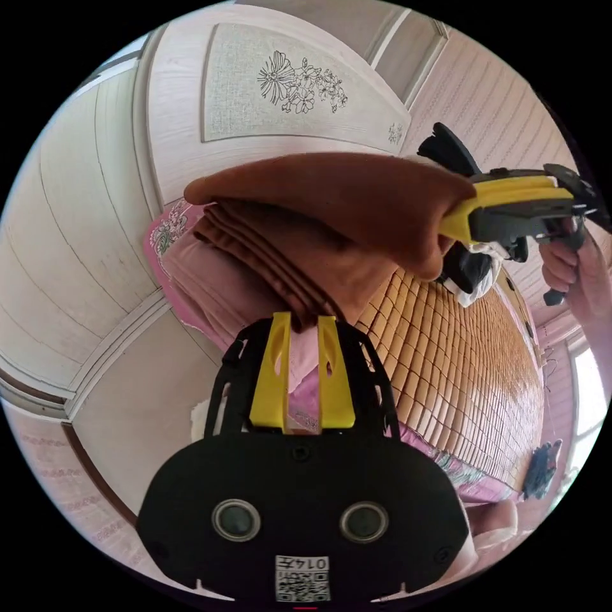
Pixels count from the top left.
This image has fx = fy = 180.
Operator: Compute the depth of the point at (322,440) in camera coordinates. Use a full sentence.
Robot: The estimated depth of the point at (322,440) from the camera is 49 millimetres.
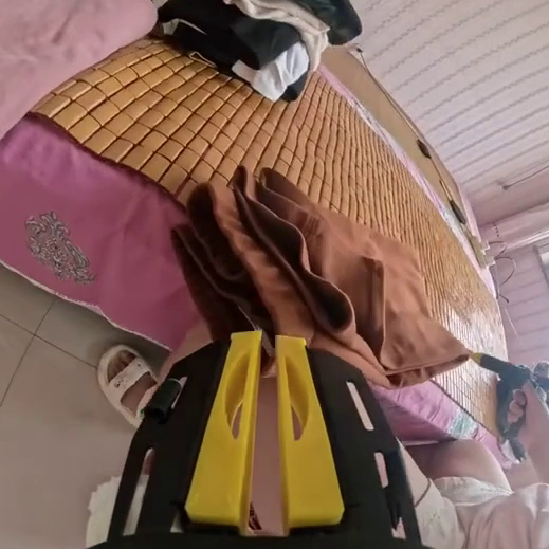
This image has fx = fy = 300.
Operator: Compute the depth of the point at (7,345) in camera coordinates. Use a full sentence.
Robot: The estimated depth of the point at (7,345) from the camera is 508 millimetres.
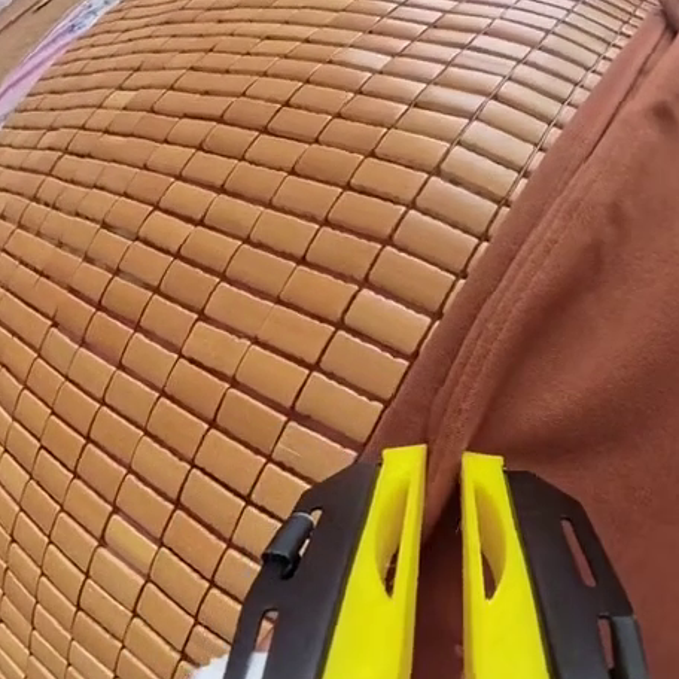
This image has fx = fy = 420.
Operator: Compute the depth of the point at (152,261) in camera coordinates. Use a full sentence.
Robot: The estimated depth of the point at (152,261) from the camera is 274 millimetres.
